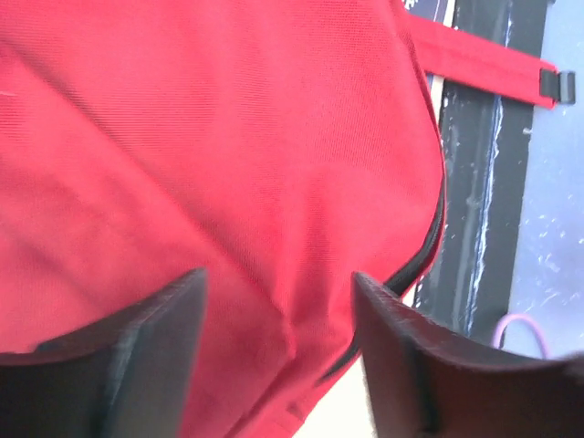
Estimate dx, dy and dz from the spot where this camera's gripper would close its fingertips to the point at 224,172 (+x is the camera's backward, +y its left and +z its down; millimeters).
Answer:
(-33, 29, -49)

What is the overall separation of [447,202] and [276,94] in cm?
20.1

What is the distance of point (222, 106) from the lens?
7.10 inches

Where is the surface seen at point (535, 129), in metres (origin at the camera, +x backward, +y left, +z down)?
(-0.361, -0.243, -0.095)

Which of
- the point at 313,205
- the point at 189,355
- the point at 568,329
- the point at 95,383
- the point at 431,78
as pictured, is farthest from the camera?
the point at 568,329

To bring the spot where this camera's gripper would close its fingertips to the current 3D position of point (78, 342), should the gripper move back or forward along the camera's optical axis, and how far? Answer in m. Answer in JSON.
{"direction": "back", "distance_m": 0.073}

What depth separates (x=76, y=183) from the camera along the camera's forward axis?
0.512ft

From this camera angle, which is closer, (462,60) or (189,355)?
(189,355)

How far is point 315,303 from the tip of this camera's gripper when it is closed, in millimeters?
63

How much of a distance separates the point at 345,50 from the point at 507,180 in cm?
23.6

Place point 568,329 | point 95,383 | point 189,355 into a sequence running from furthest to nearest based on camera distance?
point 568,329, point 189,355, point 95,383

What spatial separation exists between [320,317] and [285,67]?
14.0 centimetres

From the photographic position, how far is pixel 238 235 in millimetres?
190

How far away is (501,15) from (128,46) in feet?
1.160

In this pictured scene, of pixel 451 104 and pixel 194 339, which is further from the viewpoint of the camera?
pixel 451 104

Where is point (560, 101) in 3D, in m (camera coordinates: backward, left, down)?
(-0.374, -0.280, -0.128)

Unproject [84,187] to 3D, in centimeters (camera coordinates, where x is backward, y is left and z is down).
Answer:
(-15.7, 9.5, -1.5)

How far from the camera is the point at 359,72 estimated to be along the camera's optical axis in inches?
8.05

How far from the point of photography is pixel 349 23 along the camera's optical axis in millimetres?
199

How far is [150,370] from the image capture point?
9.1cm

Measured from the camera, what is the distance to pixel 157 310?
9.9cm

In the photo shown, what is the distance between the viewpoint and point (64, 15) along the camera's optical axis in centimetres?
15.4

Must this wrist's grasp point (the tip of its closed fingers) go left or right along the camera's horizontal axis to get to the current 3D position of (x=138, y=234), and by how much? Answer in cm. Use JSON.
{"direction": "left", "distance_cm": 6.7}

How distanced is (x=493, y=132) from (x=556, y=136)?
9.2cm

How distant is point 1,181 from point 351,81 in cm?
17.6

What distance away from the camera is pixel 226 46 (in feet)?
0.591
